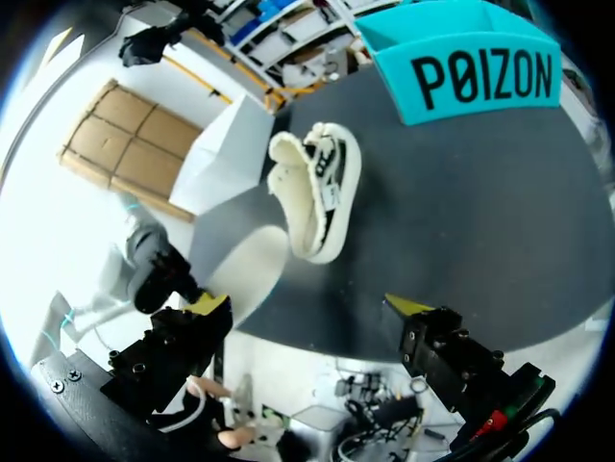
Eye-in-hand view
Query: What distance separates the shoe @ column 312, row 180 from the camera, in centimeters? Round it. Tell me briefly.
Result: The camera sees the shoe @ column 312, row 180 at a depth of 26 centimetres.
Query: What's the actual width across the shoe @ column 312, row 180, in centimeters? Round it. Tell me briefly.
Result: From the image, the width of the shoe @ column 312, row 180 is estimated at 14 centimetres.
